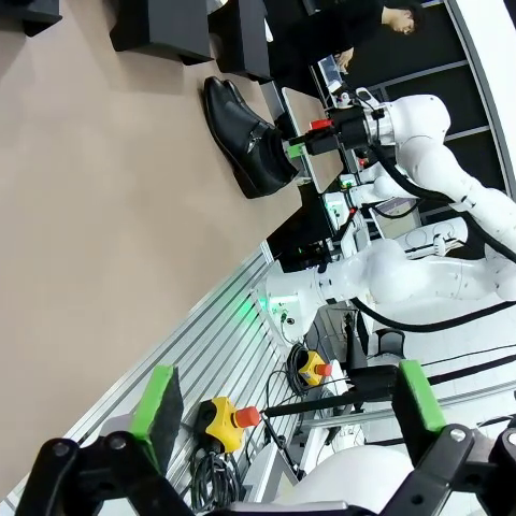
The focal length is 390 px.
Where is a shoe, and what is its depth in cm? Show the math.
Location: (252, 145)
Edges: (219, 147), (263, 123)
Size in the image = √((263 − 219)² + (147 − 123)²) = 50 px
Real size ≈ 10.1 cm
Distance = focal length × real size / size in the image = 390 × 10.1 / 50 = 78.8 cm
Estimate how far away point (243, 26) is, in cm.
81.5
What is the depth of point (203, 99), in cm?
73.0
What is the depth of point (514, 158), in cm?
354.2
